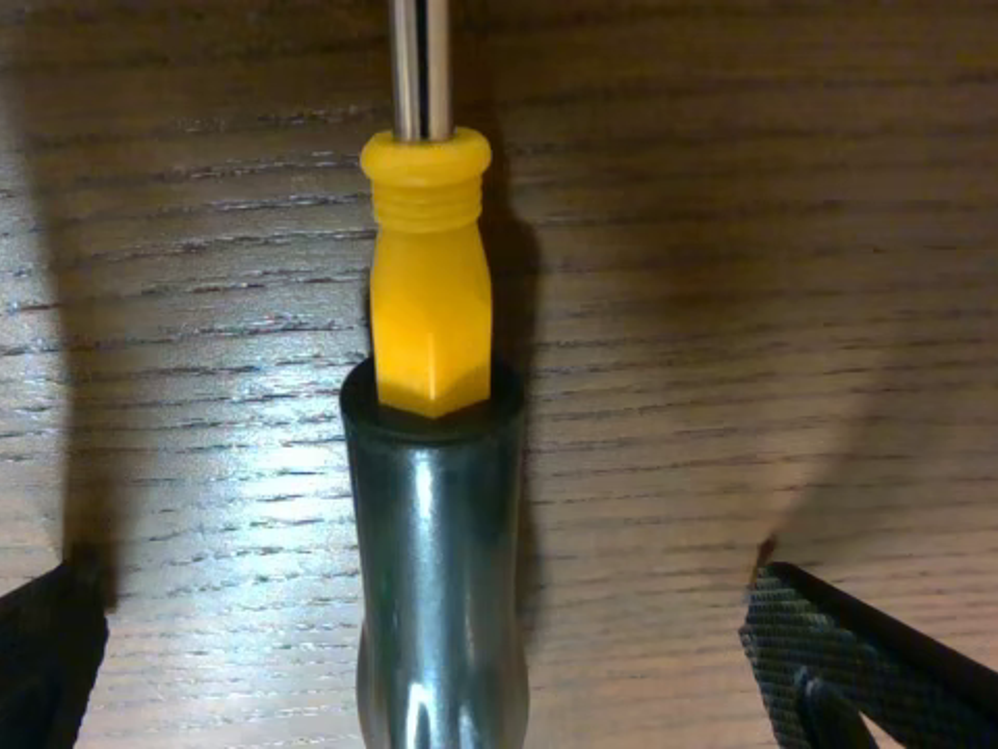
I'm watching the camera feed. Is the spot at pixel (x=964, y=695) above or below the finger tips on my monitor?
Below.
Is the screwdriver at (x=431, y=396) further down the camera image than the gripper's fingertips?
No.
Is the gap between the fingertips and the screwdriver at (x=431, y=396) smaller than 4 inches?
Yes.
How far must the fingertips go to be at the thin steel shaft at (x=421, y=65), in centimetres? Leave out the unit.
7.2
